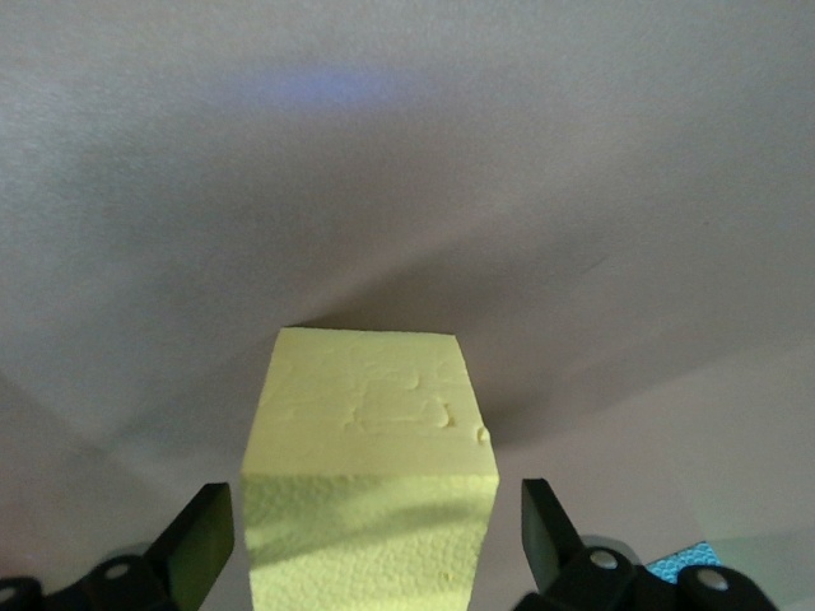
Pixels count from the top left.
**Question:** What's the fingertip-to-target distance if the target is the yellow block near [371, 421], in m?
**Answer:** 0.049

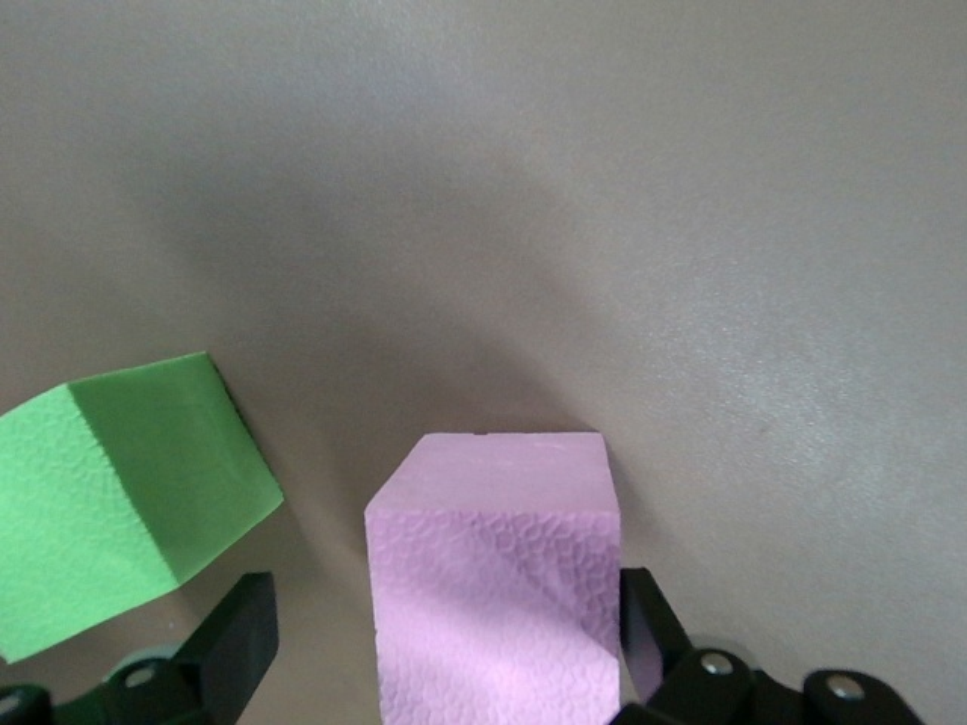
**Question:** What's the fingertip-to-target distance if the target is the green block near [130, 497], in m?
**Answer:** 0.087

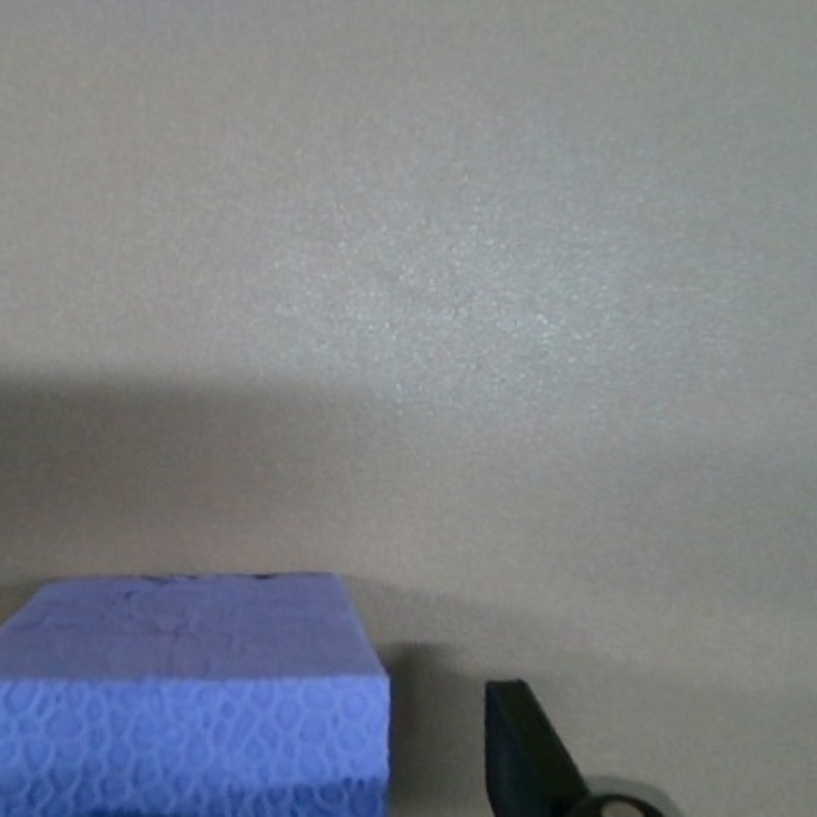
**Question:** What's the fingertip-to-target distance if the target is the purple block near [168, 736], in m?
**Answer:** 0.055

